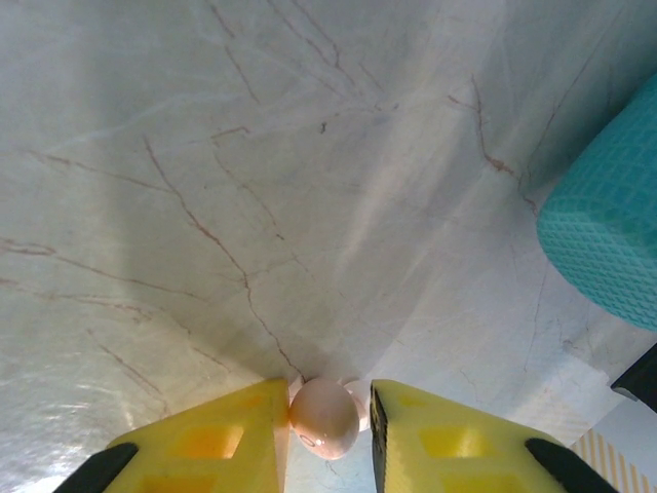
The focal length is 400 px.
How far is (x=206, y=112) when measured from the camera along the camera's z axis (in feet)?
0.158

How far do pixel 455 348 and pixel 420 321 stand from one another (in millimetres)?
29

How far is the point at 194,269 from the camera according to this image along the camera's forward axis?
0.198 feet

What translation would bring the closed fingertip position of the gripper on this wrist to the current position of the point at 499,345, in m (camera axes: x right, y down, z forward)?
(0.061, 0.000, 0.050)

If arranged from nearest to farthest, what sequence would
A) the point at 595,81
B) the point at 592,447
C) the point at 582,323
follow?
the point at 595,81, the point at 582,323, the point at 592,447

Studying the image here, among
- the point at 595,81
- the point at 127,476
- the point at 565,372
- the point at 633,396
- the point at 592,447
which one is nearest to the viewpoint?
the point at 127,476

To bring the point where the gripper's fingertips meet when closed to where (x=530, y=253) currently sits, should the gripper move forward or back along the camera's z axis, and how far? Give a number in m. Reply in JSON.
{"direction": "forward", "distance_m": 0.019}

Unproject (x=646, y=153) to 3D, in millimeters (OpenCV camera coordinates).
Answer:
(56, -16, 69)

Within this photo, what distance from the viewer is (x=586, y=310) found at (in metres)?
0.171

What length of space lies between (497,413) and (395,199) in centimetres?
16.9

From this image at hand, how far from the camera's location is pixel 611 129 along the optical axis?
0.258ft

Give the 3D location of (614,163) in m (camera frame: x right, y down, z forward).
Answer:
(0.053, -0.015, 0.073)

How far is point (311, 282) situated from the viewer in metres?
0.075

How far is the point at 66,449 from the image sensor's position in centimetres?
6.9

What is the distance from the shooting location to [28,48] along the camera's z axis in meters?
0.037

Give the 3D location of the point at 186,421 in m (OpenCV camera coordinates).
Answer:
(-0.024, 0.031, 0.070)

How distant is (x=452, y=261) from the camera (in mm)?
94

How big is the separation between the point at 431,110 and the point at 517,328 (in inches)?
4.15

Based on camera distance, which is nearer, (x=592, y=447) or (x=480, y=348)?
(x=480, y=348)

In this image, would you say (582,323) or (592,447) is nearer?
(582,323)

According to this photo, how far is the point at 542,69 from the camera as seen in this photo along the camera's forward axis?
7.2cm

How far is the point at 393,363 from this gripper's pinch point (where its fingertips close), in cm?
2.5

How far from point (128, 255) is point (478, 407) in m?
0.168

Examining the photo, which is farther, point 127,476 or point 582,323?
point 582,323

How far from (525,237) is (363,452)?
0.295 feet

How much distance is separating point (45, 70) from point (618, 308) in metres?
0.106

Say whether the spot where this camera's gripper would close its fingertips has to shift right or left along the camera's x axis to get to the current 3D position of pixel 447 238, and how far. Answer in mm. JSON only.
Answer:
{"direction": "right", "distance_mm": 25}
